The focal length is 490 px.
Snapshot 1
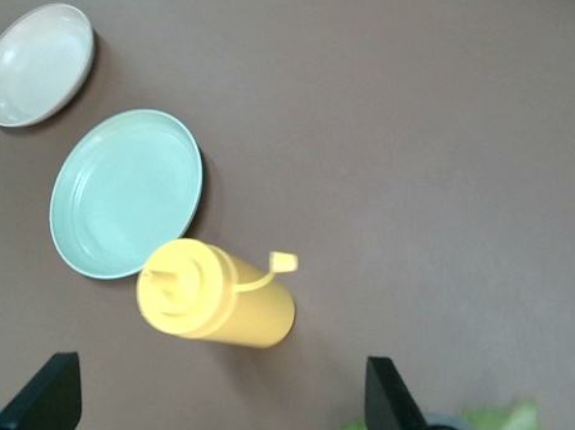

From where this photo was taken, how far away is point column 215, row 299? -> About 0.304 m.
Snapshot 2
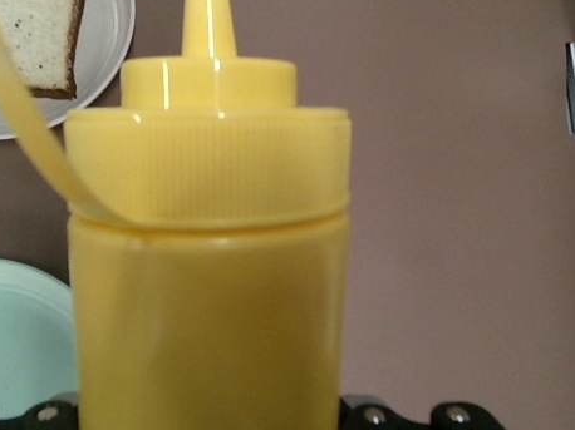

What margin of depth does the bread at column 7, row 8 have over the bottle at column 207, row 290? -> About 0.270 m.
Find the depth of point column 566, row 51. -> About 0.426 m.
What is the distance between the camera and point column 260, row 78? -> About 0.087 m.
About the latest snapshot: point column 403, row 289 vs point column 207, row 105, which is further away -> Point column 403, row 289.
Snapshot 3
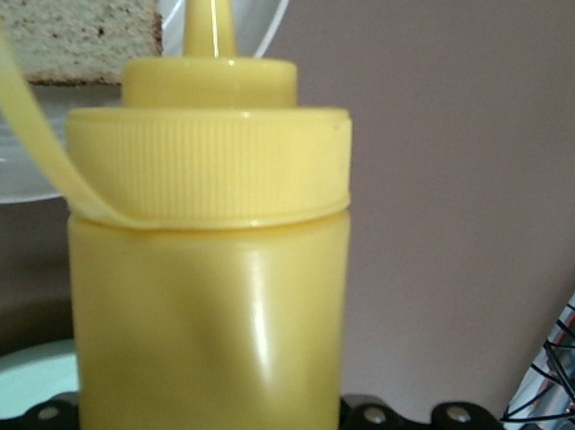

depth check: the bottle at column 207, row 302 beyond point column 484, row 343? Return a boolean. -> False
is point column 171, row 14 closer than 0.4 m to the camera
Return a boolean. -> True
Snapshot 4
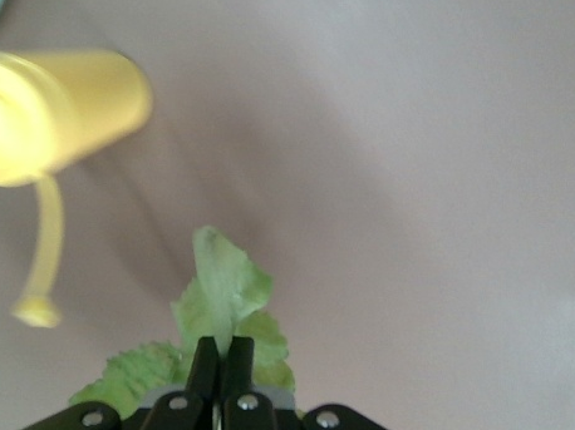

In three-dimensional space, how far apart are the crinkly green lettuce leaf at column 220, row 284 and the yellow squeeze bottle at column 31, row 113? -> About 0.131 m.
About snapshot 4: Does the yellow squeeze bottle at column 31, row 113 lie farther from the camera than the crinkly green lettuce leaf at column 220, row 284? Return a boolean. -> True
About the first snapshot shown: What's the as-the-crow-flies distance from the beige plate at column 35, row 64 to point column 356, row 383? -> About 0.606 m.
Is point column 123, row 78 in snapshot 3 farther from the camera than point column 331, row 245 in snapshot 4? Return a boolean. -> False
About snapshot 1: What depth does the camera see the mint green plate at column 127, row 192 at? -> About 0.543 m.
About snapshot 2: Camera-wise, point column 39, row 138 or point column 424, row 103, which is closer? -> Point column 39, row 138.
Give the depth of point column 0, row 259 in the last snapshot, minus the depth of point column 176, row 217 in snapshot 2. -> 0.353 m.
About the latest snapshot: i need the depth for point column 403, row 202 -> About 0.402 m.
